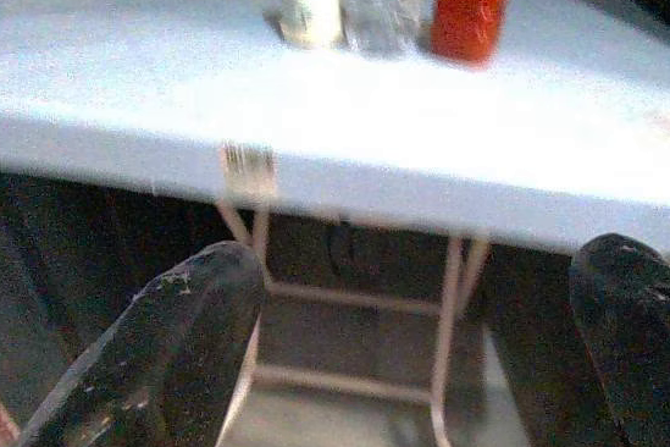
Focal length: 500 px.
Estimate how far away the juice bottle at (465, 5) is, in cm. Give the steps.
Actual size ≈ 5.4 cm
Edge pixels: (435, 2), (504, 10)
Size in pixels = √((504 − 435)² + (10 − 2)²) = 69 px
Distance from the camera = focal length × actual size ÷ size in pixels = 500 × 5.4 ÷ 69 = 39.1 cm
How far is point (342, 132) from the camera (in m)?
0.289
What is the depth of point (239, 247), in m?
0.094
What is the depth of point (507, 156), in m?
0.279
